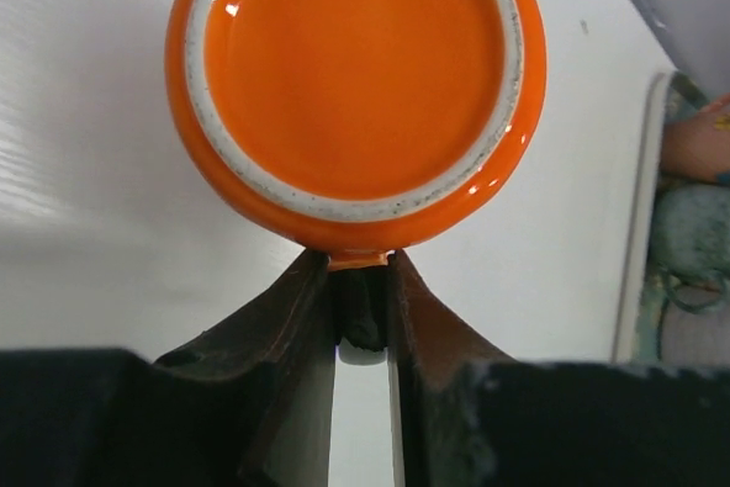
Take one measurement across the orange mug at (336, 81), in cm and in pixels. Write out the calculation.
Real size ≈ 7.7 cm
Edges: (167, 81), (544, 81)
Size in pixels = 544 - 167 = 377 px
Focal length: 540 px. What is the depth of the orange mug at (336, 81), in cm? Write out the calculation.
Depth = focal length × real size / size in pixels = 540 × 7.7 / 377 = 11.0 cm
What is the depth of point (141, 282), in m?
0.217
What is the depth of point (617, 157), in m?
0.502
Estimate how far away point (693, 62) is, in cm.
59.4
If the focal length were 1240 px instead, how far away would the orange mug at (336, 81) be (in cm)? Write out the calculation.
Depth = focal length × real size / size in pixels = 1240 × 7.7 / 377 = 25.3 cm
